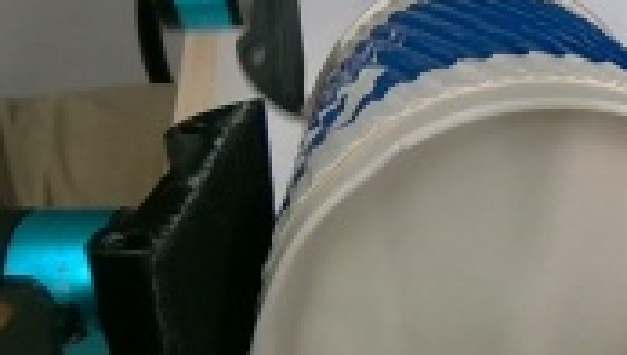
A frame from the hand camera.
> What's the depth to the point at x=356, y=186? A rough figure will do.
7 centimetres
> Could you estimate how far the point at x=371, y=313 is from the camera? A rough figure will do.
8 centimetres
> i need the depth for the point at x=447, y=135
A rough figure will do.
7 centimetres
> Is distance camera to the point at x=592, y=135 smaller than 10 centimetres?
yes
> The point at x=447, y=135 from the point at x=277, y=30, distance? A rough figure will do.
7 centimetres
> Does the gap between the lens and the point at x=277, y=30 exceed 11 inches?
no
